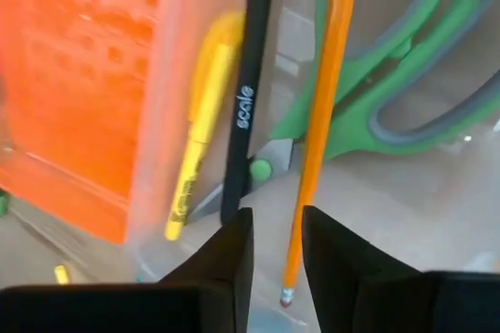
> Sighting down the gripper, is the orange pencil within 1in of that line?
no
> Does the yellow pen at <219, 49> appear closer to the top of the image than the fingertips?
yes
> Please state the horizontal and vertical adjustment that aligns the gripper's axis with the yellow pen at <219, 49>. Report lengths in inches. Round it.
left 1in, then up 2in
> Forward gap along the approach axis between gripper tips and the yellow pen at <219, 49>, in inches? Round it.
2in
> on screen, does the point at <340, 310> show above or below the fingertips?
below
